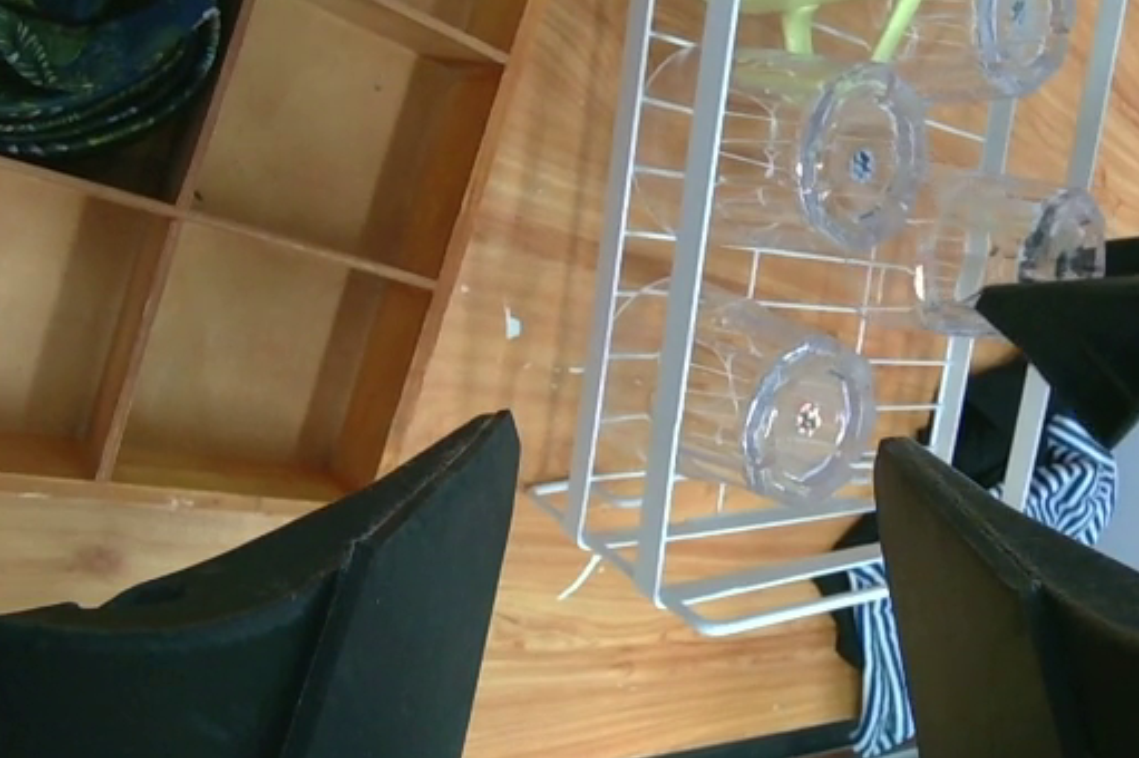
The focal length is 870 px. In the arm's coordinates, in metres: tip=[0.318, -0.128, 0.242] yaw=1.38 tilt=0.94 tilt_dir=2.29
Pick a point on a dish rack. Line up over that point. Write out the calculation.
Dish rack: pixel (651, 520)
Spot straight below the gripper: (306, 294)
Error right in the picture ≈ 0.088 m
Error up in the picture ≈ -0.078 m
Picture right, in the arm's axes = (cos(yaw), sin(yaw)) = (cos(1.38), sin(1.38)) = (0.190, 0.982)
Picture up, in the arm's axes = (-sin(yaw), cos(yaw)) = (-0.982, 0.190)
Move = error right × picture right + error up × picture up = 0.088 × (0.190, 0.982) + (-0.078) × (-0.982, 0.190) = (0.093, 0.072) m
Goal = tip + move = (0.318, -0.128) + (0.093, 0.072) = (0.411, -0.056) m
Length of the move = √(0.093² + 0.072²) = 0.118 m
Lined up before the move (within 0.02 m)? 0.118 ≥ 0.02, so no
